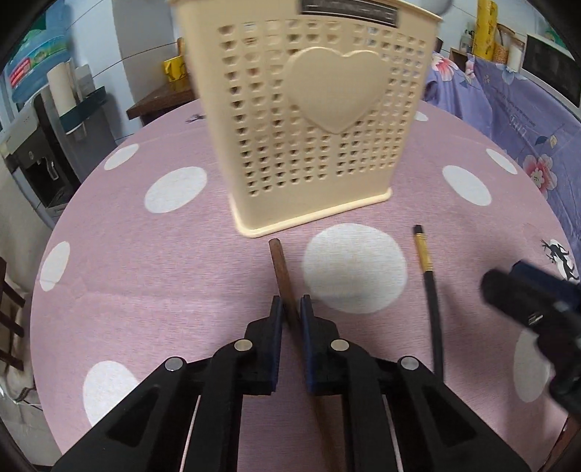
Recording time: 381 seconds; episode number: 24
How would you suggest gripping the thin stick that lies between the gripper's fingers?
Close the fingers gently across its narrow width so it doesn't roll or slip.

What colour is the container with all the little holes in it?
The container is cream.

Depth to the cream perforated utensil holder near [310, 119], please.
Around 4.1 inches

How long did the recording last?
The recording lasted 381 seconds.

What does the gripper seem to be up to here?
Picking up a thin stick

